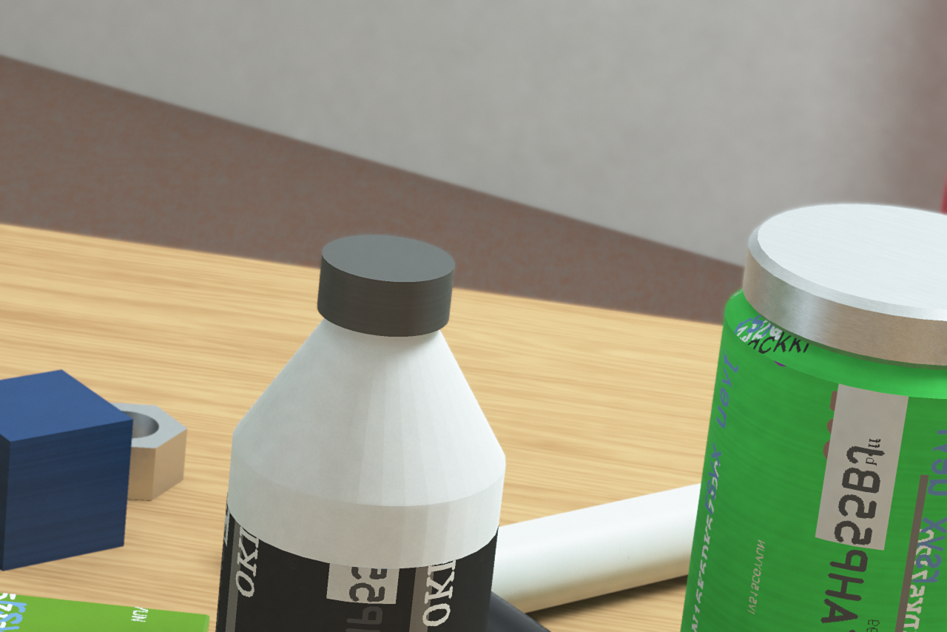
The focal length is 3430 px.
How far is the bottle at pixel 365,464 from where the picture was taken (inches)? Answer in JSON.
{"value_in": 30}
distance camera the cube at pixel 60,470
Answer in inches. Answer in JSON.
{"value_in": 37}
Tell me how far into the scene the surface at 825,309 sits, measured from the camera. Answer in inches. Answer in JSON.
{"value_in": 31}
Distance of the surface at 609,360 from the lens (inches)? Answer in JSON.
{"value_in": 45}
